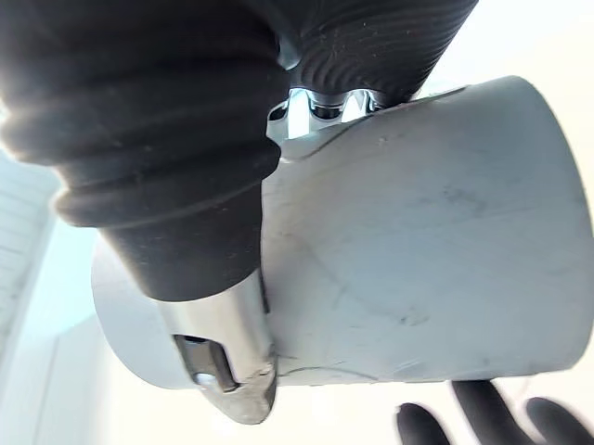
[INFO] pixel <457, 177> range from camera: 0.084 m
[INFO] pixel <481, 353> camera depth: 0.085 m
[INFO] measured depth of pixel <550, 311>: 0.078 m
[INFO] less depth (pixel <448, 22> vs pixel <284, 175>): pixel <448, 22>
[INFO] pixel <303, 376> camera depth: 0.096 m
[INFO] pixel <502, 209> z distance from camera: 0.080 m
[INFO] 3D dist pixel <284, 175> to pixel <457, 177>: 0.053 m
